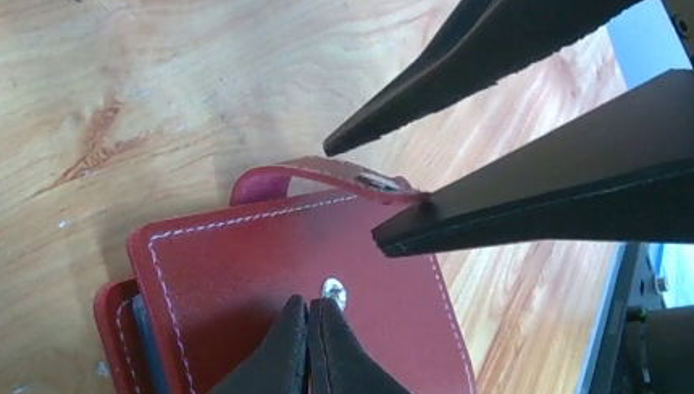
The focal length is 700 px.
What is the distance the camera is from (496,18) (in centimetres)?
11.3

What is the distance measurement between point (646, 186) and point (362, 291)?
0.08 m

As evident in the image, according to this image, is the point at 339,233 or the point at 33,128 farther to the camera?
the point at 339,233

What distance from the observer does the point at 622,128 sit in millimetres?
132

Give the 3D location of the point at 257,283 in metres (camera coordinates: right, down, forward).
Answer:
(-0.019, 0.018, 0.144)

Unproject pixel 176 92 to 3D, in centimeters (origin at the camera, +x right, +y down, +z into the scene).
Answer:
(-4.0, -2.4, 16.0)

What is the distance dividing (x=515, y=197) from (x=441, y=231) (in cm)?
1.8

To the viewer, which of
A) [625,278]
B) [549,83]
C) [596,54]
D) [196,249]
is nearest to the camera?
[196,249]

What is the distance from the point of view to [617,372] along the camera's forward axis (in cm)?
36.6

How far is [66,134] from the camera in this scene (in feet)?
0.44

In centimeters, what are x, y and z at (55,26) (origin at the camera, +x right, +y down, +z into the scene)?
(-5.8, -3.4, 13.7)

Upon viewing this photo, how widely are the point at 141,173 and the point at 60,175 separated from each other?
1.9 cm

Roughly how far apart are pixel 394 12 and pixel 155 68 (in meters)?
0.13

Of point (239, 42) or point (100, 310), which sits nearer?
point (100, 310)

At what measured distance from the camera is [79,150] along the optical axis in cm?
13.5

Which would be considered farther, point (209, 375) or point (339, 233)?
point (339, 233)

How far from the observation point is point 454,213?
0.457 ft

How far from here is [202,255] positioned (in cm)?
13.5

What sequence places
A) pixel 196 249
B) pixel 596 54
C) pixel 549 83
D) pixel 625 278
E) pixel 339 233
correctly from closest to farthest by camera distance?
pixel 196 249 → pixel 339 233 → pixel 549 83 → pixel 625 278 → pixel 596 54

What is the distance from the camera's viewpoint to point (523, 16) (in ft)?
0.36

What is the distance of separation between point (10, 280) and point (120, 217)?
0.089ft

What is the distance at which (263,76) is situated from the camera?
18.8 cm

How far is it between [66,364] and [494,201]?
8.4 cm
